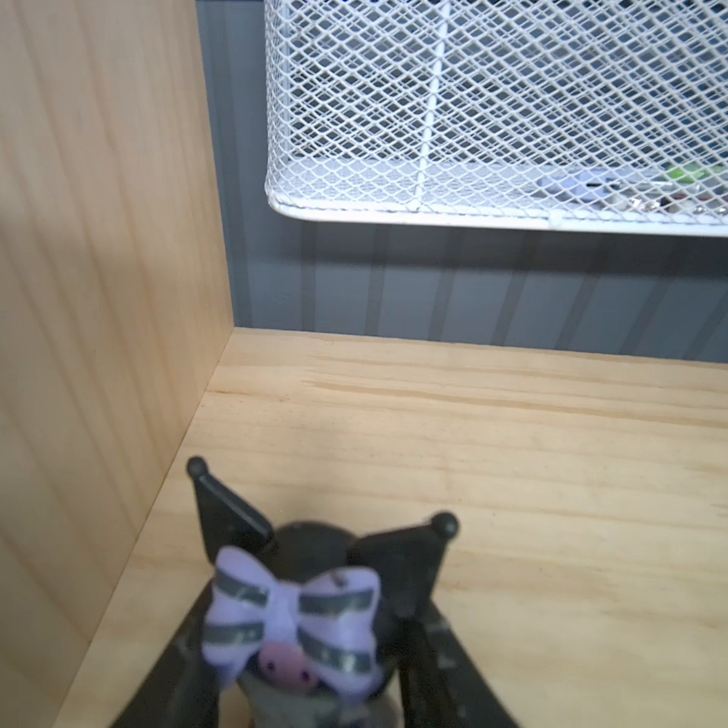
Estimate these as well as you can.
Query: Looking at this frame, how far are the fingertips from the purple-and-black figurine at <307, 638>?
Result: ~0.034 m.
